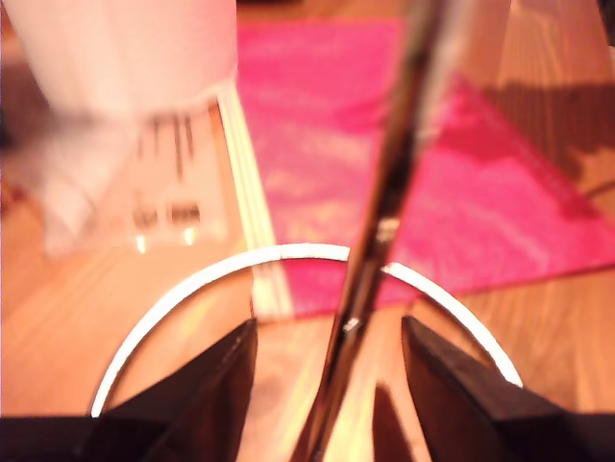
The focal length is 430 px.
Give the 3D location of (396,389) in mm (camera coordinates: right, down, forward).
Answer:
(27, 50, 144)

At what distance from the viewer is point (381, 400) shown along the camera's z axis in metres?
0.141

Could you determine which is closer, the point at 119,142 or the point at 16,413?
the point at 16,413

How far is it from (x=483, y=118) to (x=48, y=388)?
0.256 metres

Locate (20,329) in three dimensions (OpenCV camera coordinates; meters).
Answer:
(-0.099, 0.031, 0.147)

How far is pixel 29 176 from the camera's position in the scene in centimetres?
19.7

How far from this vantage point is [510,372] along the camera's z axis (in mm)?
151

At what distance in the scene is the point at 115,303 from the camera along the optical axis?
158 millimetres

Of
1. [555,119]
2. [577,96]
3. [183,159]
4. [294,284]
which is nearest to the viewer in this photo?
[294,284]

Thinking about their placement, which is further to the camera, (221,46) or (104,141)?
(221,46)

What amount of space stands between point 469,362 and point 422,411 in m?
0.023

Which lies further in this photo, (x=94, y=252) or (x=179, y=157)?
(x=179, y=157)

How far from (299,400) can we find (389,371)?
0.033 m

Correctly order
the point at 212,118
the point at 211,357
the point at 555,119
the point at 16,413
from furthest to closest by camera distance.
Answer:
the point at 555,119, the point at 212,118, the point at 16,413, the point at 211,357

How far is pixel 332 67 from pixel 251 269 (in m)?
0.181

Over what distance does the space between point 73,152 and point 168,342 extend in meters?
0.118

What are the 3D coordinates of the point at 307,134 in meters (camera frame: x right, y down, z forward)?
(-0.004, -0.056, 0.239)

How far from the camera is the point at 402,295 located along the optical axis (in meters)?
0.170

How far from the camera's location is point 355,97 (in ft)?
0.887

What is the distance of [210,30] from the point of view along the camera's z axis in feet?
0.758

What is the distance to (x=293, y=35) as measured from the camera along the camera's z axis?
0.326 metres

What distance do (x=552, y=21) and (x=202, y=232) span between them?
39.3 centimetres

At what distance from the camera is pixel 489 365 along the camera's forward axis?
154mm
